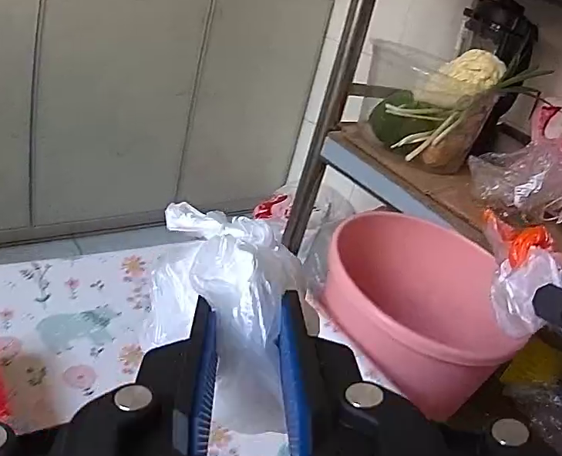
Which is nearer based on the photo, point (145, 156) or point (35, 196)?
point (35, 196)

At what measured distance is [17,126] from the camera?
88.3 cm

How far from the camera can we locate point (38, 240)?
1070 millimetres

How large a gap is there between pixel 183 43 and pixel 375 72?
52.8 centimetres

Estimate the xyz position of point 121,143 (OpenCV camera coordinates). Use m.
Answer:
(-0.376, -0.197, 1.069)

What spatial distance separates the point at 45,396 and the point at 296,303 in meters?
0.234

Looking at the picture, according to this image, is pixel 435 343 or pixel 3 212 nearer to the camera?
pixel 435 343

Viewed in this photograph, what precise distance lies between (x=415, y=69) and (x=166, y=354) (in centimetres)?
63.2

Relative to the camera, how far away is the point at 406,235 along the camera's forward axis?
0.545 m

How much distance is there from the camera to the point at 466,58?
653 mm

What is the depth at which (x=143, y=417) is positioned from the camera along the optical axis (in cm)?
7.5

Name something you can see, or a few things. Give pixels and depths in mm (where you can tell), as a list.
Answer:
- knotted clear plastic bag (234, 275)
- bucket (408, 306): 582 mm

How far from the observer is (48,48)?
835 mm

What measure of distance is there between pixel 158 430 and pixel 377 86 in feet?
2.244

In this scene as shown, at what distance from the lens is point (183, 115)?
1.130 m

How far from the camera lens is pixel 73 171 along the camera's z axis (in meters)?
1.030

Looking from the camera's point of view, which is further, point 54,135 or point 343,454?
point 54,135

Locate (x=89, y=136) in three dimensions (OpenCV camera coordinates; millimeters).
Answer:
(-436, -204, 1007)
